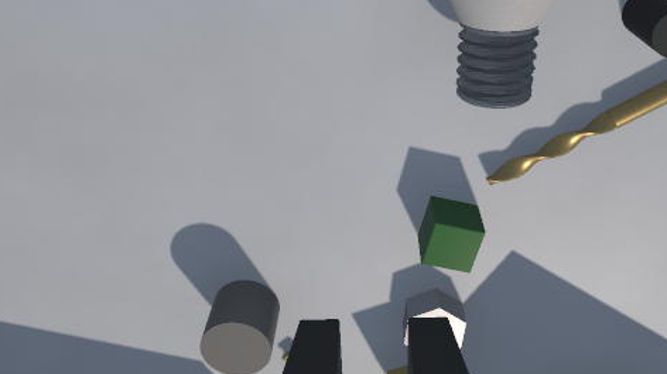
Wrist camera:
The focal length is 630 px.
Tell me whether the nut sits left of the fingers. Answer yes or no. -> no
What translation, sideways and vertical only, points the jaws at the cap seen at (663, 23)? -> right by 4 inches, up by 2 inches
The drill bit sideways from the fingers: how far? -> right by 4 inches
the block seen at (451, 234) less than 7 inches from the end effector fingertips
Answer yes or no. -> yes
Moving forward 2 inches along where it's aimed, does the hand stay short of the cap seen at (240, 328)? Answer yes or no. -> yes
